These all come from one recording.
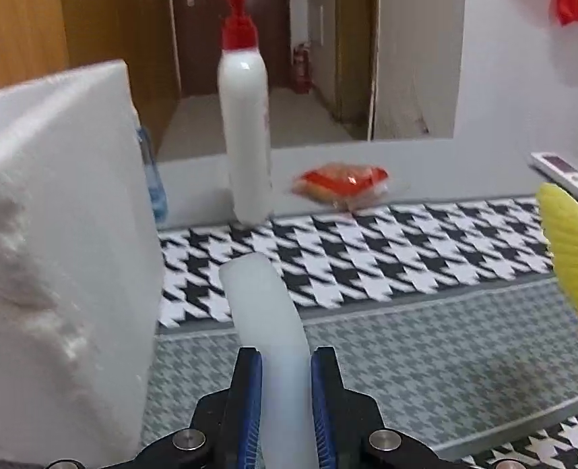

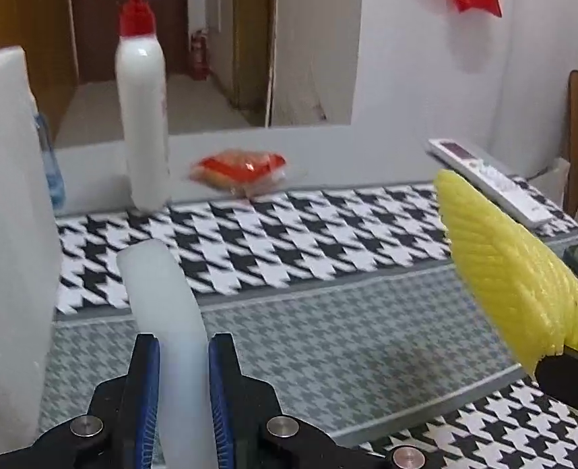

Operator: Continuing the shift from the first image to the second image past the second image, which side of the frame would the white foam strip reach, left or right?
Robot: left
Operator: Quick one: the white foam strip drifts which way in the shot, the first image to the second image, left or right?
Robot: left
